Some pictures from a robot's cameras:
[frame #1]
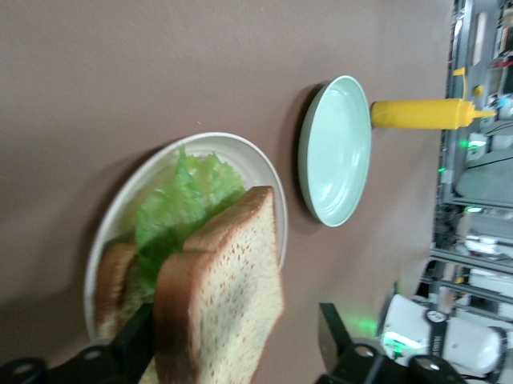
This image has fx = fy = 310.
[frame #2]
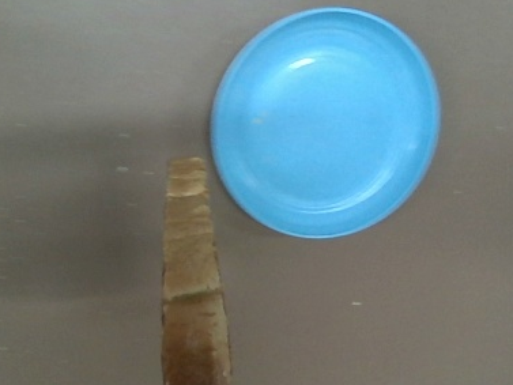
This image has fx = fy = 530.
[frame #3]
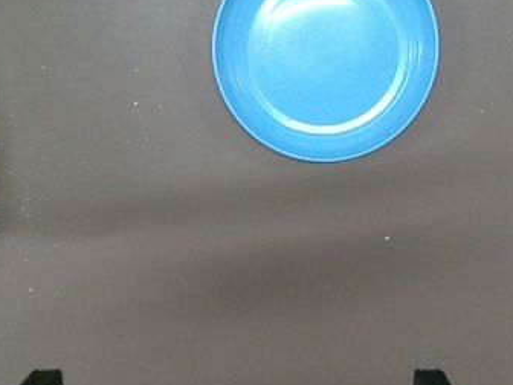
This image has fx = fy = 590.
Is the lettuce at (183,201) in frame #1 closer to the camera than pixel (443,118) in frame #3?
yep
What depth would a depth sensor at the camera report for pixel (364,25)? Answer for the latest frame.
51.8 cm
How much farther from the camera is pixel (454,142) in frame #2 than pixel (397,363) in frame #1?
40.1 cm
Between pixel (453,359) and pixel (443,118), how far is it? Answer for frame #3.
24.6 cm
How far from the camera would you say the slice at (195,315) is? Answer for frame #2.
13.5 cm
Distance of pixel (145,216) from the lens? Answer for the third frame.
57.6 cm
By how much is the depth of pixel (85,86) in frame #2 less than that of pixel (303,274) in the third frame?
14.6 cm
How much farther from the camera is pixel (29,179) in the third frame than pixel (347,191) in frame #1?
8.3 cm
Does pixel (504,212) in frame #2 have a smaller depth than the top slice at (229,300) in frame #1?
nope
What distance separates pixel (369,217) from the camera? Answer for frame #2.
49.7 cm
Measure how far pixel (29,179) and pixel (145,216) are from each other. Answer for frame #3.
11.6 cm
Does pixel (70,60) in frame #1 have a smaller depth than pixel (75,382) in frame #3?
yep
